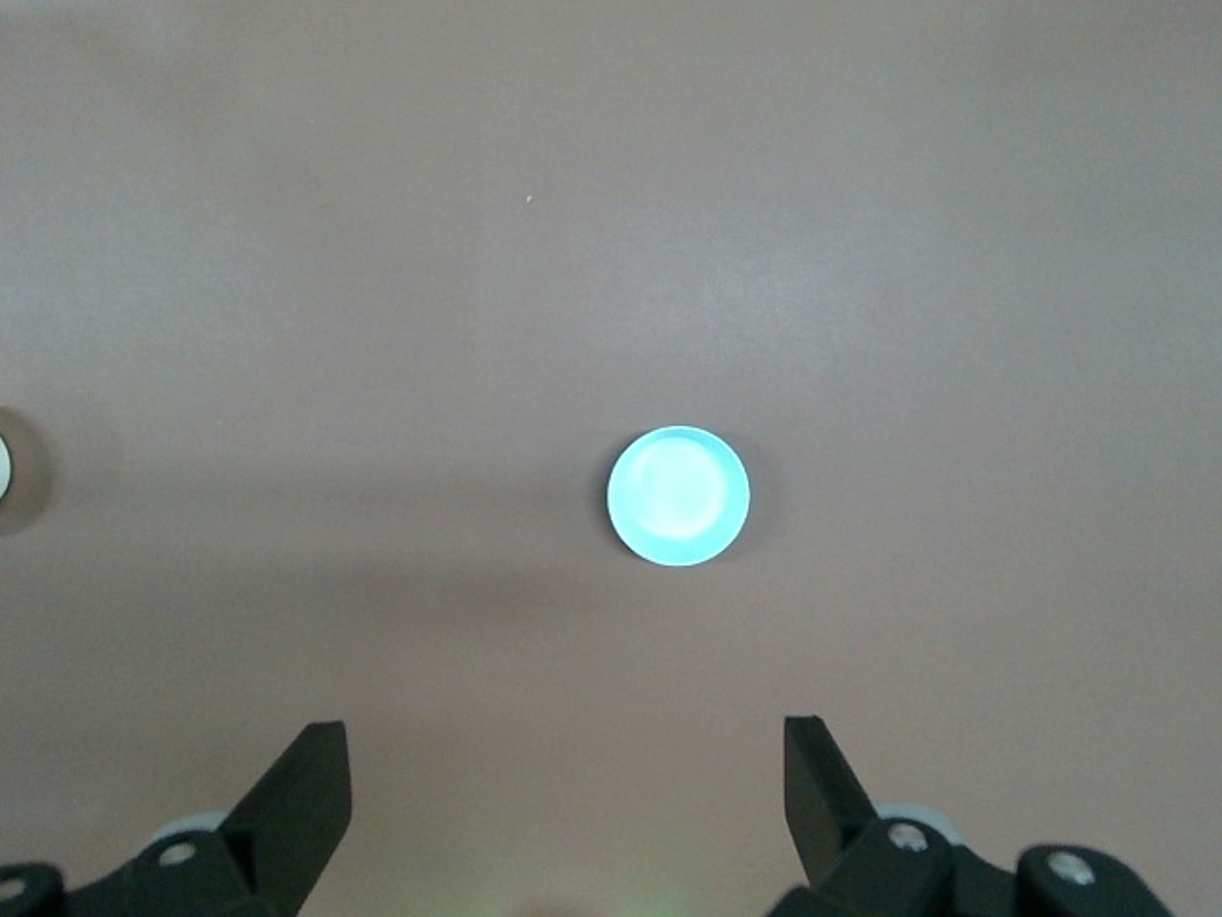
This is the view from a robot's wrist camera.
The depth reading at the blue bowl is 65.5 cm.
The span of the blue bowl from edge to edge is 12.5 cm.
